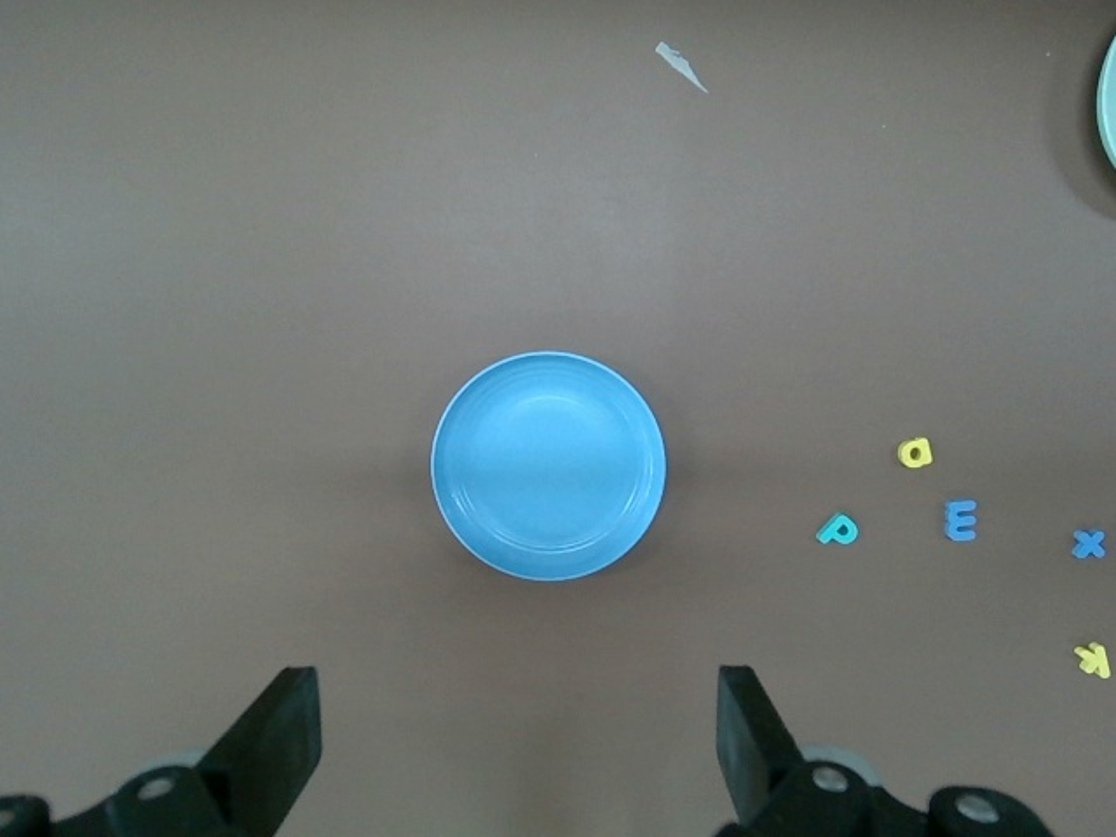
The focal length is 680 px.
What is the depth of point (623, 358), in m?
0.580
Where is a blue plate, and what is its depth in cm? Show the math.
Position in the image: (548, 457)
Edges: (431, 466), (665, 466)
Apparent span = 665 - 431 = 234 px
Actual span ~ 19.7 cm
Depth = focal length * actual span / apparent span = 680 * 19.7 / 234 = 57.2 cm
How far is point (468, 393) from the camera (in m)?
0.566
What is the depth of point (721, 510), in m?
0.599
